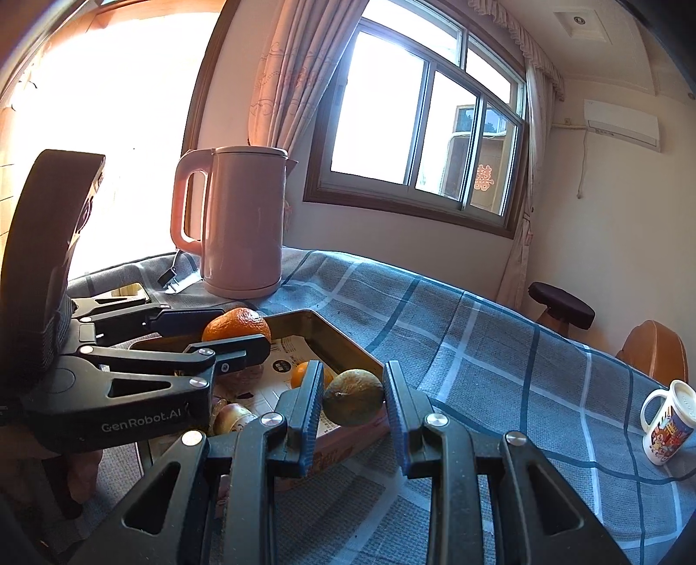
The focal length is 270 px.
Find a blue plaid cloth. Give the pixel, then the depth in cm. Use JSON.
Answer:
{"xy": [500, 348], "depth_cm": 32.0}

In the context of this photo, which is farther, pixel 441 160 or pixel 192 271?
pixel 441 160

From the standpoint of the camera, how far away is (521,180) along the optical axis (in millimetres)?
1748

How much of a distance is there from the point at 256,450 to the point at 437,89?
183.3cm

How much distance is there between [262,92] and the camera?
0.74 metres

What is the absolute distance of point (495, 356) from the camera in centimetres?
31.3

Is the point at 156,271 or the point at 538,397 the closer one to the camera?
the point at 538,397

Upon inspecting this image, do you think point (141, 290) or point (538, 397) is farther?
point (141, 290)

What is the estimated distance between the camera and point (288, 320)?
11.09 inches

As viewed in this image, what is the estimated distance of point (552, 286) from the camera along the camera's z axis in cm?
173.6

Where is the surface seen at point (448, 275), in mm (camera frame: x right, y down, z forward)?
(673, -168, 1759)

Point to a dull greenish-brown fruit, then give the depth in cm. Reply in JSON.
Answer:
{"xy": [353, 398], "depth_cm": 10.8}

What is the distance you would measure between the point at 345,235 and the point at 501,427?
1153 millimetres

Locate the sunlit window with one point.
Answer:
(413,135)

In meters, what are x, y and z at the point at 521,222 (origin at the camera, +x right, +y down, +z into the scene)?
(1.473, -0.664, 1.895)

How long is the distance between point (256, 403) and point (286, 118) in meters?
0.99

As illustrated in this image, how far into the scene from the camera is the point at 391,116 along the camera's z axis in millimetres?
1179

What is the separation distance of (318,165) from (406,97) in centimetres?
71.6

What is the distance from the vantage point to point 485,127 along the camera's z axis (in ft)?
4.93

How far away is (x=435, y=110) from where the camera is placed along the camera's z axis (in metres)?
1.27
